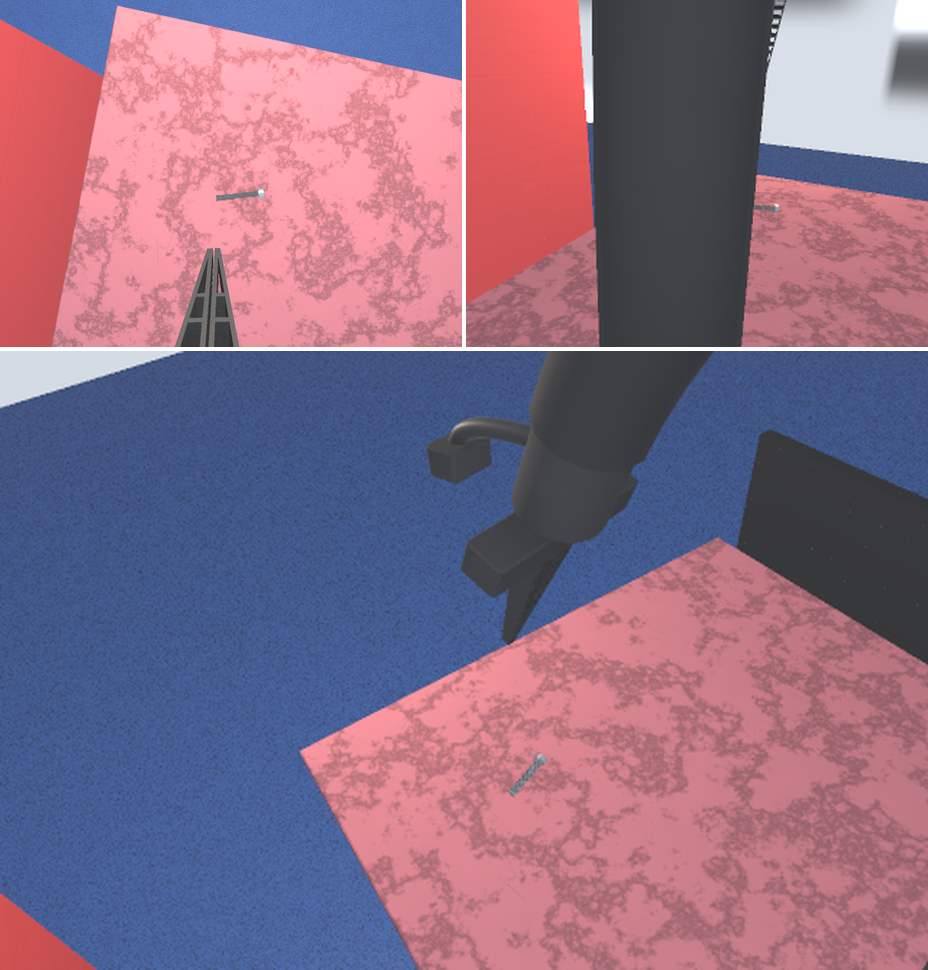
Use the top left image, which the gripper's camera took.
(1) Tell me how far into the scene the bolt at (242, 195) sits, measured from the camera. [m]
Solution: about 0.336 m
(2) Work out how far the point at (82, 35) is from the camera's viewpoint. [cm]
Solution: about 126.7 cm
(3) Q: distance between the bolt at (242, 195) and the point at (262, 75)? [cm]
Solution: about 14.0 cm
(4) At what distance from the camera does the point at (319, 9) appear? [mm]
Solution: about 1220 mm
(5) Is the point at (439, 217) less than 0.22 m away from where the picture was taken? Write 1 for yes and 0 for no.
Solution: 0
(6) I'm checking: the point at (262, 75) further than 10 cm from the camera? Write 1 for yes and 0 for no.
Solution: 1
